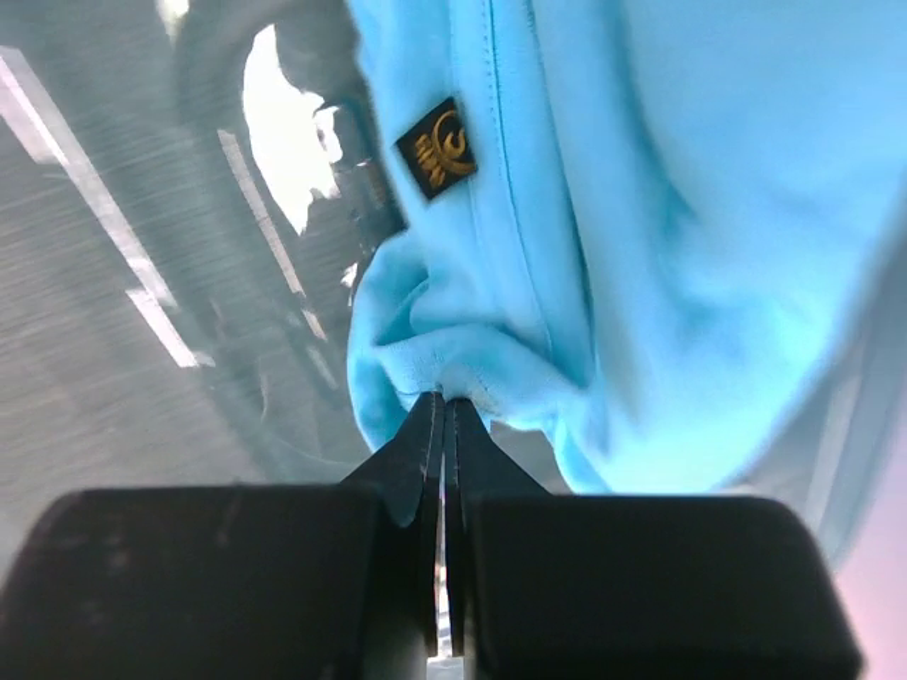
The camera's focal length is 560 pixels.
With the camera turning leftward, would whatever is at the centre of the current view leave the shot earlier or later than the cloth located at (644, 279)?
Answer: later
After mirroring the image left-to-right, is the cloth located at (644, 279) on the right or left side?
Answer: left
